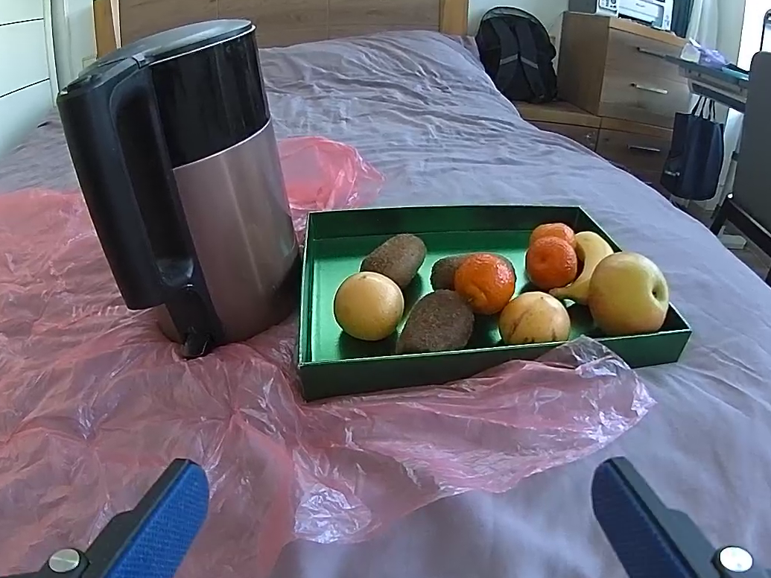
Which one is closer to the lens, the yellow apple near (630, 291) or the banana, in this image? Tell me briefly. I'd say the yellow apple.
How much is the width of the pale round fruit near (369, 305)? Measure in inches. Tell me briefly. I'd say 2.0 inches.
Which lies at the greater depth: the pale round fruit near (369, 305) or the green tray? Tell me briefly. the pale round fruit
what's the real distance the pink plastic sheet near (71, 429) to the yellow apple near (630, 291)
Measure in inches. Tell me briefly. 16.2 inches
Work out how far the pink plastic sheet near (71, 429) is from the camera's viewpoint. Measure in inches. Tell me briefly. Its depth is about 9.9 inches.
